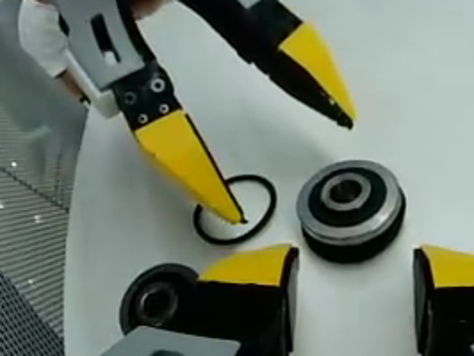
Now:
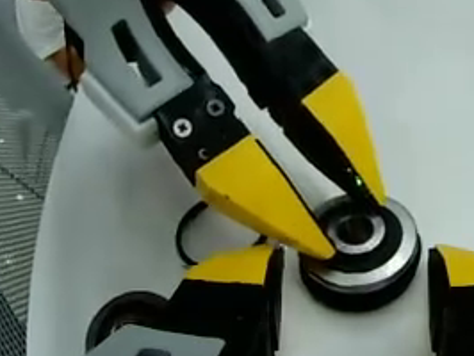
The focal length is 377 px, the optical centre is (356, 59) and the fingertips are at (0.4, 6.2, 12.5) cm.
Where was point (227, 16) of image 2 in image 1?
out of view
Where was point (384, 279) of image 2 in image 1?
[370, 231]
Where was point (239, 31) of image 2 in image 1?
[223, 5]
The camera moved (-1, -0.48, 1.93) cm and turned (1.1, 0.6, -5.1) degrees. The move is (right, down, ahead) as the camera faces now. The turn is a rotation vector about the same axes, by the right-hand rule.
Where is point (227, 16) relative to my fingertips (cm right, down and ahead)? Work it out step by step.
In image 1: out of view, so can't triangulate
Depth ≈ 13.4 cm
Right of the camera ≈ -4.8 cm
Down from the camera ≈ -1.6 cm
From the fingertips = (right, down, depth) − fingertips = (-4.8, -1.6, 13.4) − (0.4, 6.2, 12.5) = (-5.2, -7.8, 0.9) cm
Between the fingers? no
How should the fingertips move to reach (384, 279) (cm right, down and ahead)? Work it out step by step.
In image 1: (370, 231)
Lens distortion: too large to triangulate
Depth ≈ 10.3 cm
Right of the camera ≈ 0.9 cm
Down from the camera ≈ 6.9 cm
From the fingertips = (right, down, depth) − fingertips = (0.9, 6.9, 10.3) − (0.4, 6.2, 12.5) = (0.5, 0.7, -2.2) cm
Between the fingers? yes
